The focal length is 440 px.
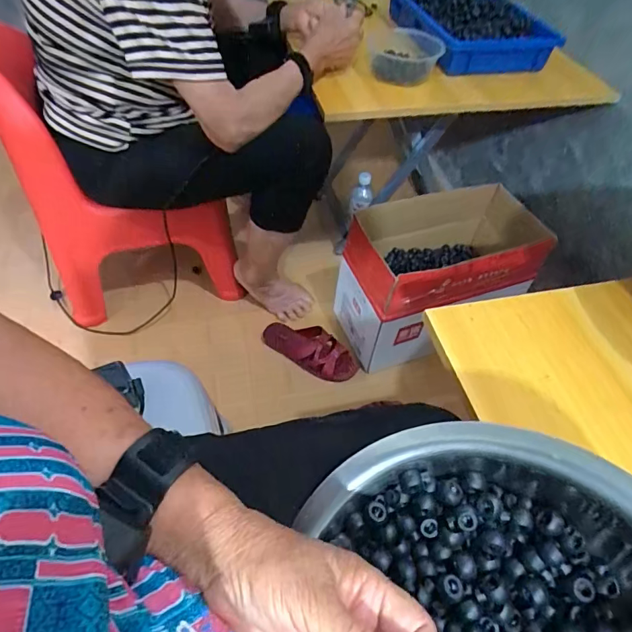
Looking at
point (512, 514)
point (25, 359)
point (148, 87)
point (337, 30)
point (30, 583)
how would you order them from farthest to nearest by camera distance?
point (337, 30)
point (148, 87)
point (512, 514)
point (25, 359)
point (30, 583)

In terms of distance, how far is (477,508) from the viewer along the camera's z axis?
12.51 inches

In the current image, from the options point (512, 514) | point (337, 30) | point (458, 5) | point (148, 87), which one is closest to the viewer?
point (512, 514)

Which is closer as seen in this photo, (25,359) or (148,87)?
(25,359)

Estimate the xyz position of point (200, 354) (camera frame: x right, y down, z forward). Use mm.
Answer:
(-272, 91, 1027)

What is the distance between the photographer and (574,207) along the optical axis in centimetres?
106.3

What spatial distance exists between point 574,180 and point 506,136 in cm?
29.6

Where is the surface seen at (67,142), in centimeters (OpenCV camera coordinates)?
(-41.6, -29.1, 73.3)

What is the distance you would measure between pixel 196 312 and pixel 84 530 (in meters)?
0.913

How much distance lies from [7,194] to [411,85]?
4.678 ft

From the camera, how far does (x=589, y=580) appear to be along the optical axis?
0.292 metres

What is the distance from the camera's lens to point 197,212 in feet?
2.883

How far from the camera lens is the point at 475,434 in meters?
0.312

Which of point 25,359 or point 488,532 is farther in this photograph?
point 488,532

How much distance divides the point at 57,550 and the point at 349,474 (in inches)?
8.66

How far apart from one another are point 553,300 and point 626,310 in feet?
0.346

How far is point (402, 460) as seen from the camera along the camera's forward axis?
33.2 cm

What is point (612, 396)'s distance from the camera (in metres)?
0.497

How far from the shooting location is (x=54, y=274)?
1.015 m

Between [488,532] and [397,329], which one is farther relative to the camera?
[397,329]

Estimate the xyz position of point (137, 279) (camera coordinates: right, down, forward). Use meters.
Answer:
(-0.469, -0.096, 1.151)

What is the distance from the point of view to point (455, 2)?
1.055m

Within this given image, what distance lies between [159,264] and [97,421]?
0.930 metres
